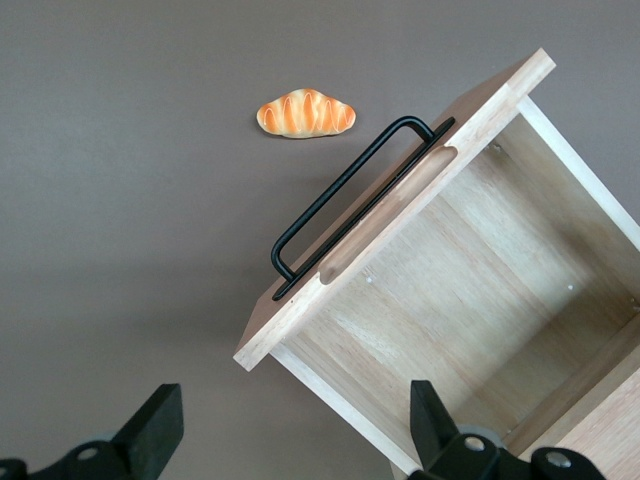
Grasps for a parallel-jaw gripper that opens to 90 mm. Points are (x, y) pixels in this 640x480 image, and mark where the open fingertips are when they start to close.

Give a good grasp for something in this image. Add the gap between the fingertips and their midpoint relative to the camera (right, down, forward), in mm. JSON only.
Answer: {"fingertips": [[304, 83], [309, 145]], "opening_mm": 81, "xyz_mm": [-21, -174, 516]}

